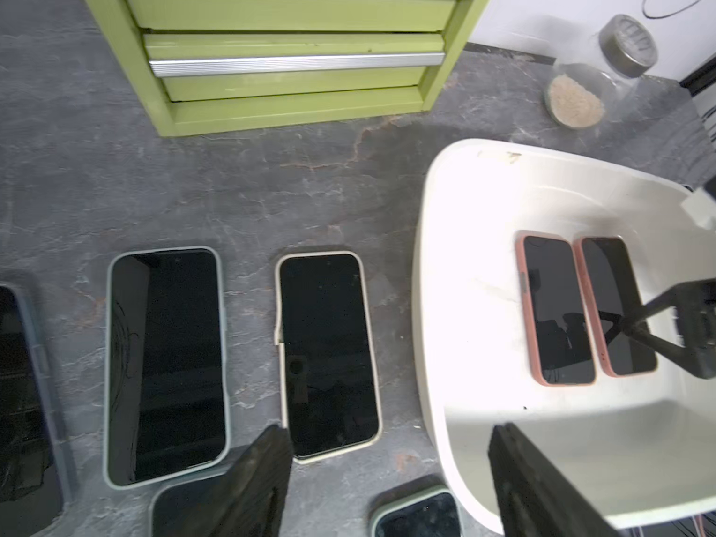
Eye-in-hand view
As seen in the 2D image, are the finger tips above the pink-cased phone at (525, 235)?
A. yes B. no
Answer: B
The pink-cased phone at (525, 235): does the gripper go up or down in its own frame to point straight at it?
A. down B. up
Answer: A
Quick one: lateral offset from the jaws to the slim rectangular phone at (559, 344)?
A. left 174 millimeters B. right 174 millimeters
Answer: B
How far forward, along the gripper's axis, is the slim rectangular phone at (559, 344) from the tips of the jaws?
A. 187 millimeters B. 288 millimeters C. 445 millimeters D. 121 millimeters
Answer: A
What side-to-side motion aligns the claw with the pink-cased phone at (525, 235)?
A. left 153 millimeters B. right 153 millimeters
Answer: B
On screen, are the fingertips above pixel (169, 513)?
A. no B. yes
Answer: B
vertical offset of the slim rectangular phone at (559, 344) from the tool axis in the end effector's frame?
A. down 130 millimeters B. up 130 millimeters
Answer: A
